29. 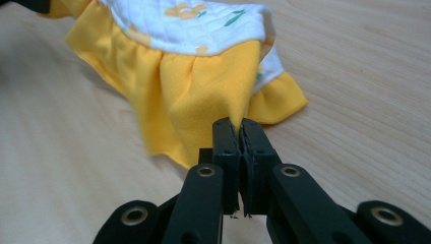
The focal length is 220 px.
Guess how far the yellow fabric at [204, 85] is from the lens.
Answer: 12.1 centimeters
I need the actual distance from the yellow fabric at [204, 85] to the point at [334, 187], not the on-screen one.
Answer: 10.4 centimeters
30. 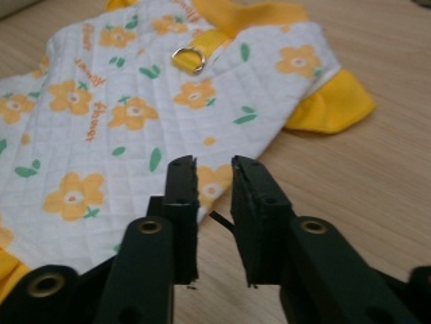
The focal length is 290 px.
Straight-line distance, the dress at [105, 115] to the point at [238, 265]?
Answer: 11.7 centimeters
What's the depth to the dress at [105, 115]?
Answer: 17.7 centimeters
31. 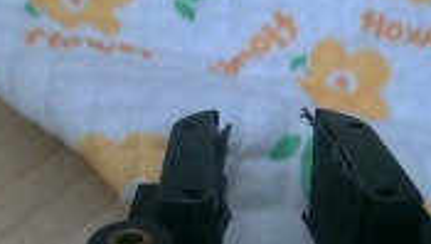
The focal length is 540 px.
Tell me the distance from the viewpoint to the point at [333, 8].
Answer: 15.2 centimeters
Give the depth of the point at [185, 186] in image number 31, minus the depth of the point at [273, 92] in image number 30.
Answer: -10.8 centimeters
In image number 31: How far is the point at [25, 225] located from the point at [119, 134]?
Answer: 4.8 centimeters
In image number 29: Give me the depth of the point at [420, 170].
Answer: 13.8 centimeters
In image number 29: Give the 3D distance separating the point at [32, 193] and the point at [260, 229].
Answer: 17.6 centimeters
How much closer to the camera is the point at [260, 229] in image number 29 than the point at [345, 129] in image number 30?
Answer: 5.6 centimeters
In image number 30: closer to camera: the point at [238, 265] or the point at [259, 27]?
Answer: The point at [238, 265]
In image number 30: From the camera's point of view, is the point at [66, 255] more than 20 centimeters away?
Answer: No
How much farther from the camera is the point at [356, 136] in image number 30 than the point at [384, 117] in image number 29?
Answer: 2.5 centimeters
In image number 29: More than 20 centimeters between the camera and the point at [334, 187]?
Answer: No
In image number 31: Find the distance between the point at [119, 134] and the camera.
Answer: 10.3 centimeters
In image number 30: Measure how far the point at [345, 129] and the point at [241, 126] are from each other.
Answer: 6.7 centimeters
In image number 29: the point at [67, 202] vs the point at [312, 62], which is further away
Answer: The point at [312, 62]
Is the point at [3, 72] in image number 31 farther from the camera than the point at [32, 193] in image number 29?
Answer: No
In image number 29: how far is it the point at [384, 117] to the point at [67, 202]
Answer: 24.3 centimeters
